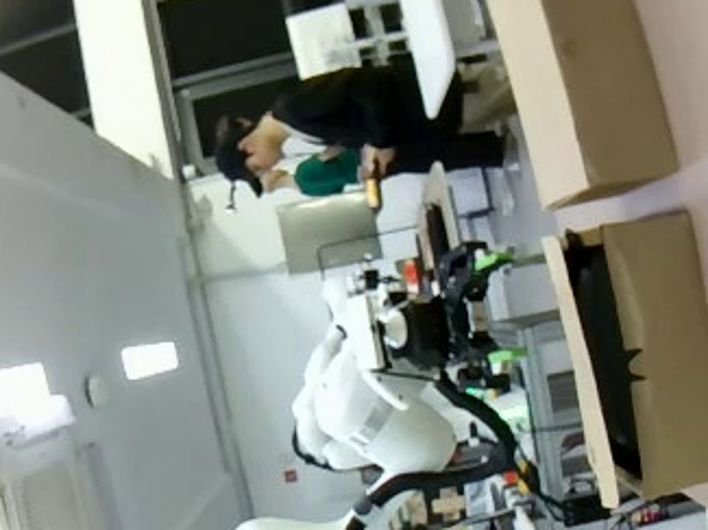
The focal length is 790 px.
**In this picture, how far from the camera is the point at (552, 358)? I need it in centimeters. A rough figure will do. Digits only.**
269

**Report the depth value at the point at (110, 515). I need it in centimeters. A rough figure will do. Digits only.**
350

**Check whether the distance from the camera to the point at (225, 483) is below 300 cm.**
no

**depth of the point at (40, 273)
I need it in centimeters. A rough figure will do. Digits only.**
340

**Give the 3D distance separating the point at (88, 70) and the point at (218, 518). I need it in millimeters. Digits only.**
3447

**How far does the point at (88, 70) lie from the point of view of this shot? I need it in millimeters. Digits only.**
5669

